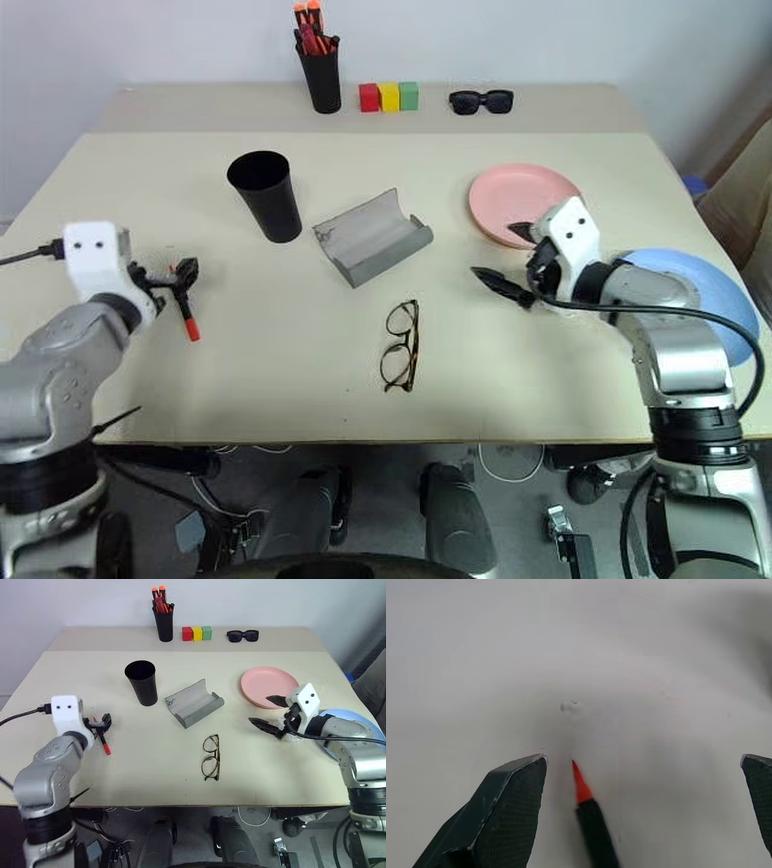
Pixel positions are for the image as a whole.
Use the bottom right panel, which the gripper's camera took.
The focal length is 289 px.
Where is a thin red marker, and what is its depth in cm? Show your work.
Pixel: (593, 831)
Edge pixels: (585, 841), (608, 833)
Apparent size = √((608 − 585)² + (841 − 833)²) = 24 px
Real size ≈ 1.2 cm
Distance from the camera = focal length × real size / apparent size = 289 × 1.2 / 24 = 14.5 cm
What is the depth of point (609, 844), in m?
0.141
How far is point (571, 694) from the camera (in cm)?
19.7
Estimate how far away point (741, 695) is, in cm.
19.5
